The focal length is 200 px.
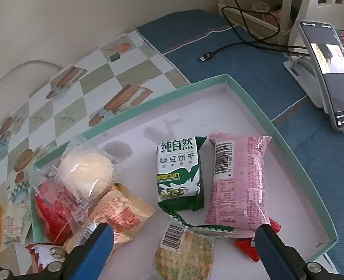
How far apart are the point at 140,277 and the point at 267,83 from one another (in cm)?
29.4

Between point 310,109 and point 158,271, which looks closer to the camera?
point 158,271

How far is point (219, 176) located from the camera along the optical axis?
168mm

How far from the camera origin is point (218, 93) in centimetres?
26.1

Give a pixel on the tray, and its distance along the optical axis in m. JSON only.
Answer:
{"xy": [304, 174], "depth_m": 0.159}

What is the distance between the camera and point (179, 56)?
0.33 m

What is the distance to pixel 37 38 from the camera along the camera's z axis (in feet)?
1.07

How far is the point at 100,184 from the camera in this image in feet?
0.60

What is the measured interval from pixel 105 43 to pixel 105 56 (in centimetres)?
4.7

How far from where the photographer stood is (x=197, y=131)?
0.24 metres

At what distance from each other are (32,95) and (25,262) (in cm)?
35.8

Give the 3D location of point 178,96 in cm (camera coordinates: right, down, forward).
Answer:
(0.8, -5.4, 24.9)

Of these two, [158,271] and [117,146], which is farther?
[117,146]

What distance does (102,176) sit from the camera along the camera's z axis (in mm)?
188

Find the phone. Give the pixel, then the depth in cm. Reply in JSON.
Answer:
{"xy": [333, 75], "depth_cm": 19.4}

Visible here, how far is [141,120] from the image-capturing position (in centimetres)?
25.5

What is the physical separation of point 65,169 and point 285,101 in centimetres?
27.2

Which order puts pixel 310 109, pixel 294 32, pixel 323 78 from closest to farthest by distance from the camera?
1. pixel 323 78
2. pixel 310 109
3. pixel 294 32

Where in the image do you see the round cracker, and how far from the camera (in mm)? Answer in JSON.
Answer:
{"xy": [184, 258], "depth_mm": 144}

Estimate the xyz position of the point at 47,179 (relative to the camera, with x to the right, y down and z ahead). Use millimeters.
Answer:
(-114, 32, 157)
